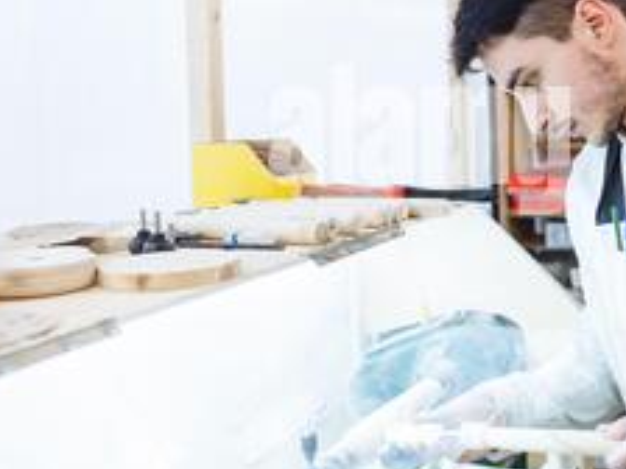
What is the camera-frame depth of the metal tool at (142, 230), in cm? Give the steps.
Edge pixels: (146, 210), (131, 254)
Actual size across the view ≈ 6.8 cm
Size in the image = √((146 - 131)² + (254 - 210)²) = 46 px
Focal length ≈ 850 px
Distance = focal length × actual size / size in the image = 850 × 6.8 / 46 = 125.7 cm
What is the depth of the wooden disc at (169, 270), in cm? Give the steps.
Edge pixels: (97, 276), (240, 265)
Actual size across the view ≈ 17.5 cm
Size in the image = √((240 - 97)² + (276 - 265)²) = 143 px
Distance = focal length × actual size / size in the image = 850 × 17.5 / 143 = 104.0 cm
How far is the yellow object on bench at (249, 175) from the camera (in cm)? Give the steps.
Edge pixels: (191, 191), (300, 181)
Actual size across the view ≈ 23.6 cm
Size in the image = √((300 - 191)² + (191 - 181)²) = 109 px
Distance = focal length × actual size / size in the image = 850 × 23.6 / 109 = 184.0 cm
